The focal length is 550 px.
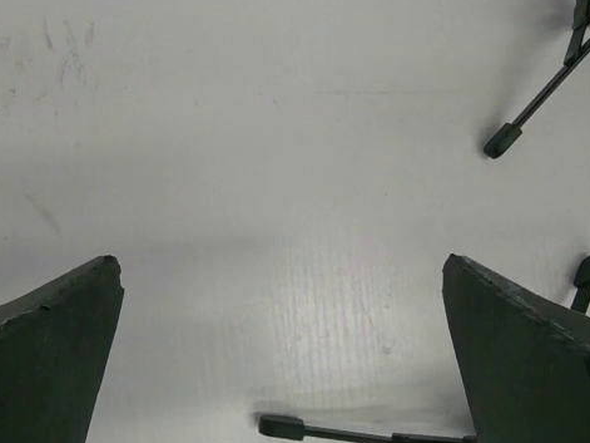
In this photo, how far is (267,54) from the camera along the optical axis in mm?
285

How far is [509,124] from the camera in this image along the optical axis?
0.983ft

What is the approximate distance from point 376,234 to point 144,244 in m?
0.119

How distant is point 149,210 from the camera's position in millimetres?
263

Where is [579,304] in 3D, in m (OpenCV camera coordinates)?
(0.159, 0.046, 0.304)

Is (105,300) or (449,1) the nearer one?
(105,300)

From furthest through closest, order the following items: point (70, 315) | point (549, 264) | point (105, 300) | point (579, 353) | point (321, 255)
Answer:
point (549, 264) → point (321, 255) → point (105, 300) → point (70, 315) → point (579, 353)

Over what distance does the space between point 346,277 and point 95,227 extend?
126mm

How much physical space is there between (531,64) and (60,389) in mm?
313

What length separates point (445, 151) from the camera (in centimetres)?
30.3

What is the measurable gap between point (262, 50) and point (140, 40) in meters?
0.062

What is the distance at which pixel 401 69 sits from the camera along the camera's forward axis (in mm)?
302

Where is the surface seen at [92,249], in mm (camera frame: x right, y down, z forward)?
(-95, 13, 255)

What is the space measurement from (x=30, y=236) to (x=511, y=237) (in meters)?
0.251

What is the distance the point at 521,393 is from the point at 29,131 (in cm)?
23.8

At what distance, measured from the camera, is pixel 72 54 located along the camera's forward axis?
0.857 feet

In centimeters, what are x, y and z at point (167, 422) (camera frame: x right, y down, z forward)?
(-6.0, 9.3, 25.5)

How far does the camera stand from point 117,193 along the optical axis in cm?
26.0

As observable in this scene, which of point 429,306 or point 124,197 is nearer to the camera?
point 124,197

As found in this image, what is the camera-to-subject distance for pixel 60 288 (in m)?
0.114

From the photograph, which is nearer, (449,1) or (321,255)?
(321,255)

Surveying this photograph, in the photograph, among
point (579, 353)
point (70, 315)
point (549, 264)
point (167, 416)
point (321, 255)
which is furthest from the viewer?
point (549, 264)

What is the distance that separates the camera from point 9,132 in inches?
9.88
